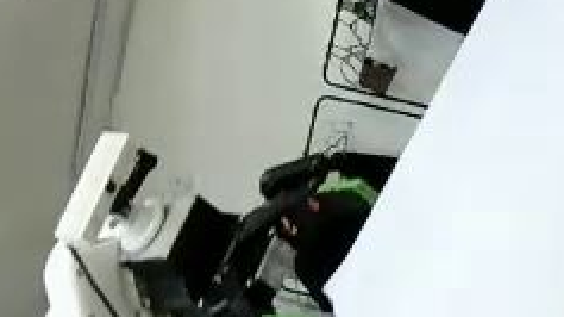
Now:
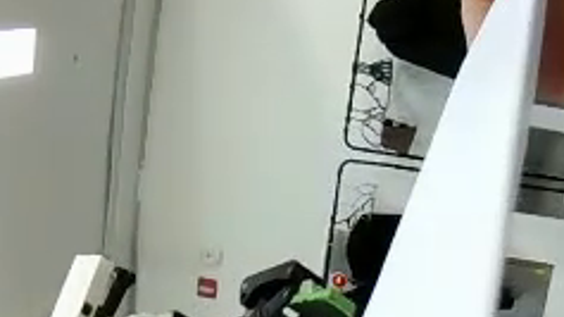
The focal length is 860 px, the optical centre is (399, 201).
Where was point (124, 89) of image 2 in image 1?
[107, 9]
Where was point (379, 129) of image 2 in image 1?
[359, 68]
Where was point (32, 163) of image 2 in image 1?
[10, 76]
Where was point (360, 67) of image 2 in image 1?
[344, 4]
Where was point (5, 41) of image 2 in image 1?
out of view
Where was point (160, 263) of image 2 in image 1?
hidden
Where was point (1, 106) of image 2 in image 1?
out of view
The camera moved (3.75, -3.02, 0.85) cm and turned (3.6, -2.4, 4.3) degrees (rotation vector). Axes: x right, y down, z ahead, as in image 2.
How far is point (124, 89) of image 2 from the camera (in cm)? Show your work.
Match in image 1: (107, 9)
Lens distortion: too large to triangulate
Depth ≈ 420.4 cm
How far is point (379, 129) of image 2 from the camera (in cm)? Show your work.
Match in image 1: (359, 68)
Lens distortion: small
Corrected for the turn = (359, 68) rotated by (-3.6, 2.4, -4.3) degrees = (387, 125)
Parallax in x = 387 - 379 = 8 px, too small to triangulate
Depth ≈ 444.3 cm
